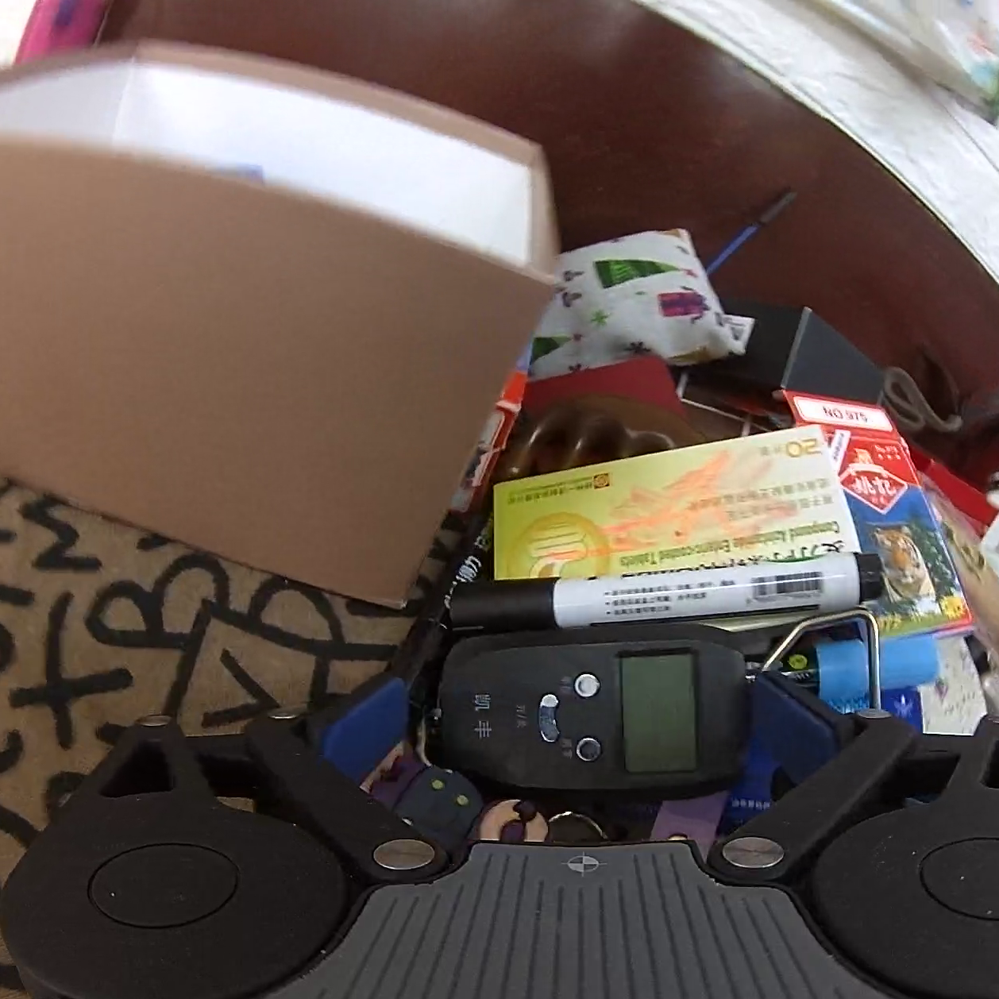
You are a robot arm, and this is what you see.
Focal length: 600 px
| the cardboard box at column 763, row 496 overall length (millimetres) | 116 |
